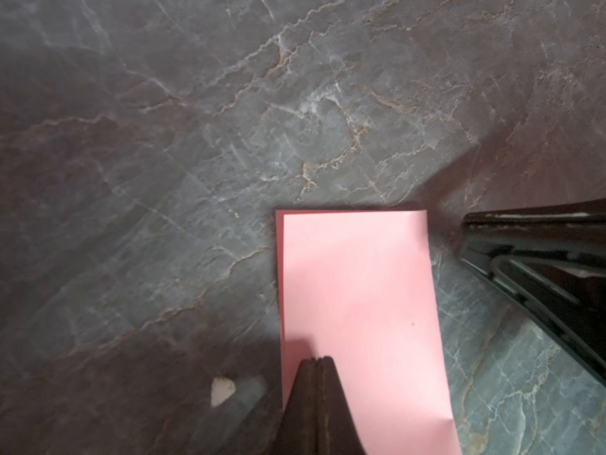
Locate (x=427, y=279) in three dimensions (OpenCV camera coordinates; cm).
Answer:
(5.9, 2.3, 11.8)

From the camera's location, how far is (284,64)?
0.116 meters

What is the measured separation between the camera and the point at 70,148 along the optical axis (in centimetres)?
9.0

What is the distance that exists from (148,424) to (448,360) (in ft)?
0.401

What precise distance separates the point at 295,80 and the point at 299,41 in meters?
0.019

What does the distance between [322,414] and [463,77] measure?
0.574 ft

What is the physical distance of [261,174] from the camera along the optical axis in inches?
4.17

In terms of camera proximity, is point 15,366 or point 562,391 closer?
point 15,366

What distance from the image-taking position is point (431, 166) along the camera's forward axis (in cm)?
13.0

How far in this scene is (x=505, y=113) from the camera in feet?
0.493

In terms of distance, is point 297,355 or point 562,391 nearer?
point 297,355

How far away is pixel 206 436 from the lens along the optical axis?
0.292 feet

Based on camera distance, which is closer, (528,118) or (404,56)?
(404,56)

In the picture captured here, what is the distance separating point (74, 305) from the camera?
85mm

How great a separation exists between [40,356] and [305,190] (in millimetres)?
99

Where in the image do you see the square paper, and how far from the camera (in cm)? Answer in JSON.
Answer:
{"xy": [361, 300], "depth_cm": 10.8}

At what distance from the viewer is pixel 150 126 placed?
98 millimetres

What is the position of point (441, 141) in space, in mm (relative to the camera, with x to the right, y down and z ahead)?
(75, -43, 134)

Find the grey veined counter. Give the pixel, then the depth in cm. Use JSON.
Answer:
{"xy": [153, 158], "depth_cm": 9.7}
